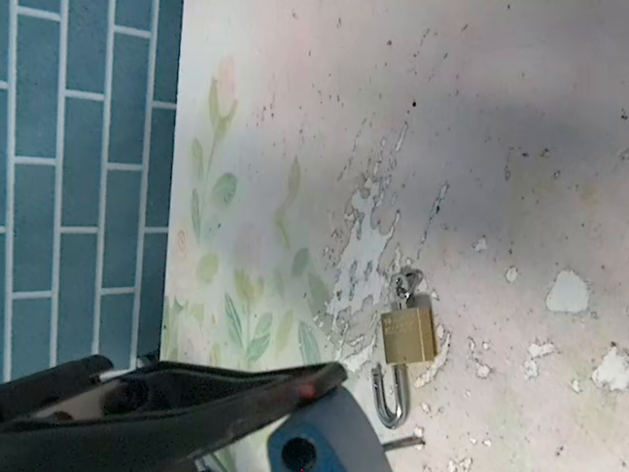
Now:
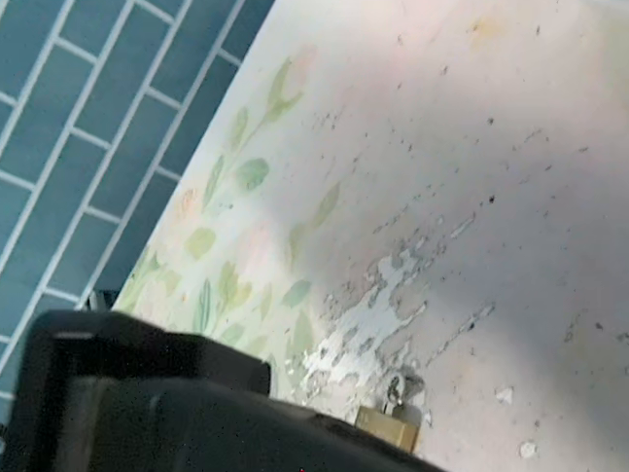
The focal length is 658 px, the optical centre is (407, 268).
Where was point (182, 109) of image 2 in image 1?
[144, 168]
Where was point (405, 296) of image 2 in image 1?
[381, 215]
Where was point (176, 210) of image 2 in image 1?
[177, 254]
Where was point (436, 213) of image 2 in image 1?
[378, 138]
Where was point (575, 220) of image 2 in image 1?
[479, 85]
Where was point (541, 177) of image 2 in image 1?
[443, 66]
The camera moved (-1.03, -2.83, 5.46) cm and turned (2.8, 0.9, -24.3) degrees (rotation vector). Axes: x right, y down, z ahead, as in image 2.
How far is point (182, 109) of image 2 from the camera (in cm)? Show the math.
Same point in image 1: (144, 168)
Lens distortion: small, but non-square pixels can throw off triangulation
Estimated depth ≈ 64.0 cm
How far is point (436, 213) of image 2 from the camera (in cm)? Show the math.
Same point in image 1: (378, 138)
Lens distortion: small, but non-square pixels can throw off triangulation
Estimated depth ≈ 32.7 cm
